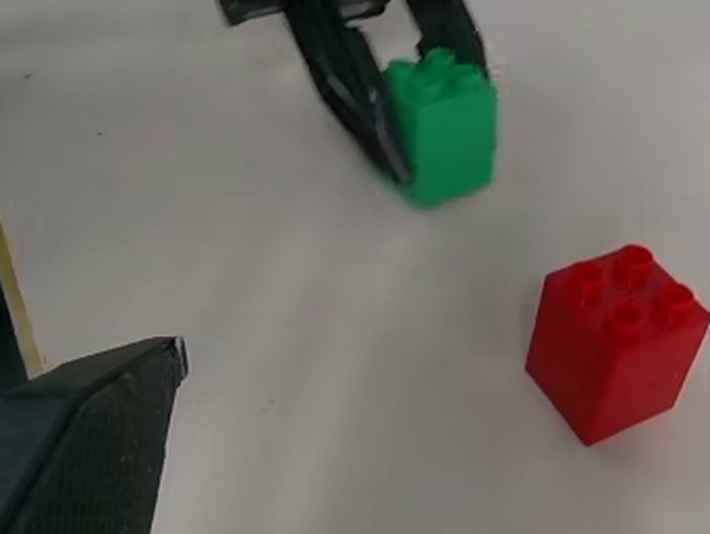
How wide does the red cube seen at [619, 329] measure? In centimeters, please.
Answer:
about 4.7 cm
